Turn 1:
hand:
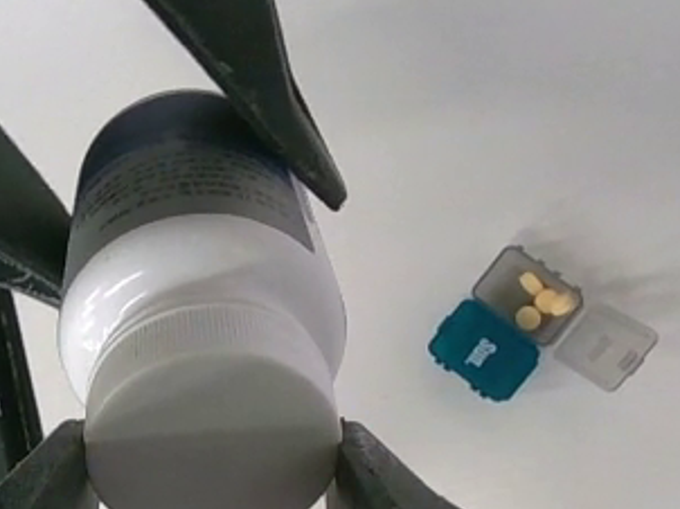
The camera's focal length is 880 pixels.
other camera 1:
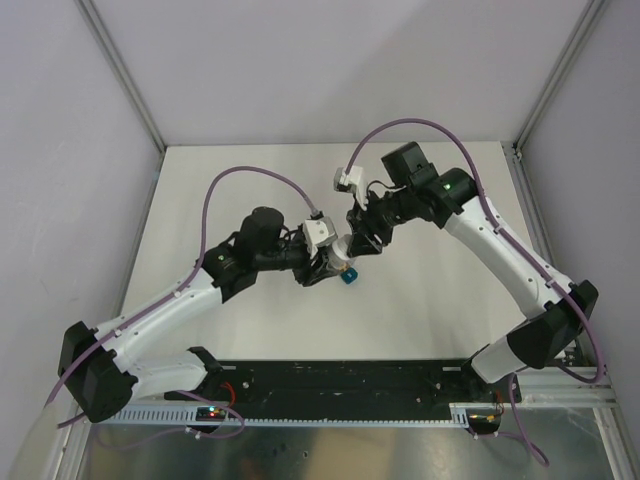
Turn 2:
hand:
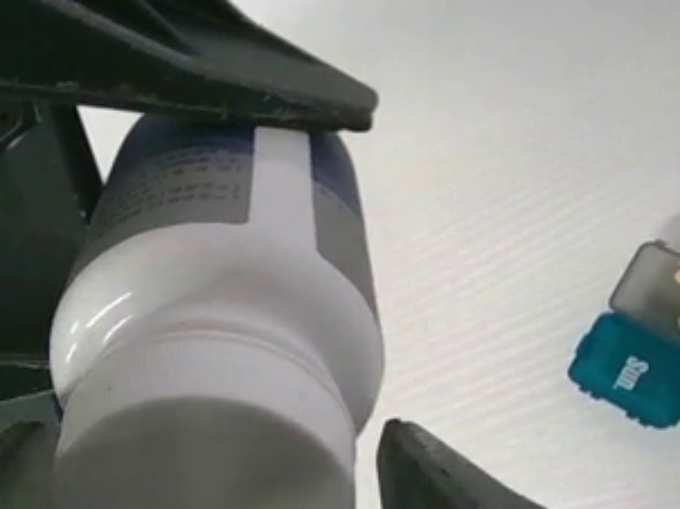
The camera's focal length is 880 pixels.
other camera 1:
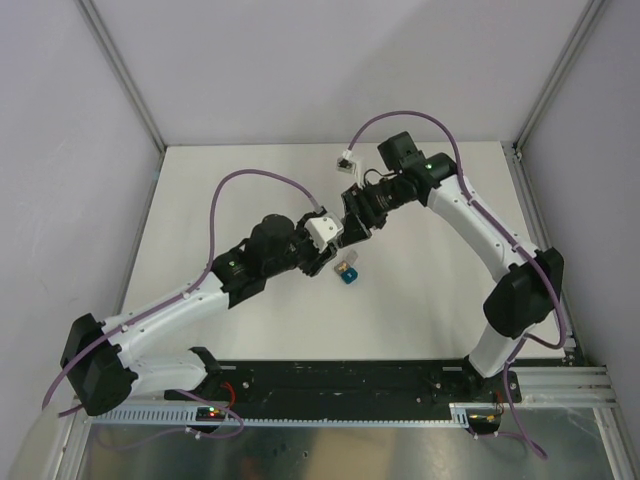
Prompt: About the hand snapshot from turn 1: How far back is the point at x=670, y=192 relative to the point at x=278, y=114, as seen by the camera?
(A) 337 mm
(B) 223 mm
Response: B

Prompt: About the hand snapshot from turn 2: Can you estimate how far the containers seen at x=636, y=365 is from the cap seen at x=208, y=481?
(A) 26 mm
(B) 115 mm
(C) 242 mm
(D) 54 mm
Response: C

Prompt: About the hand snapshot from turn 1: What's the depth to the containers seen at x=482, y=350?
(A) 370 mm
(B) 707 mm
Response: A

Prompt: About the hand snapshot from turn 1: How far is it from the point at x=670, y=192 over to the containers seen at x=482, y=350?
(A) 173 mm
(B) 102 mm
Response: B

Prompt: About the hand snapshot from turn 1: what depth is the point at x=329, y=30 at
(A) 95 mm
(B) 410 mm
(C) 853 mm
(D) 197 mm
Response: B

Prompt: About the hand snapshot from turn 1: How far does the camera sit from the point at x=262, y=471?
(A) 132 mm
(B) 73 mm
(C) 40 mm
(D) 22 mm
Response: A

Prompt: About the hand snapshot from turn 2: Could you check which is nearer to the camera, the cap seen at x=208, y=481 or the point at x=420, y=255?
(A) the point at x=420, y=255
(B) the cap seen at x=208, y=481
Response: B

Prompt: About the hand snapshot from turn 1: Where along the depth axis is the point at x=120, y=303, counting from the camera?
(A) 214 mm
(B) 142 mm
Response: B

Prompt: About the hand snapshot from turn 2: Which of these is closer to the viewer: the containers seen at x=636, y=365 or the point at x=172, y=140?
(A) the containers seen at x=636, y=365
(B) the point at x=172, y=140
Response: B

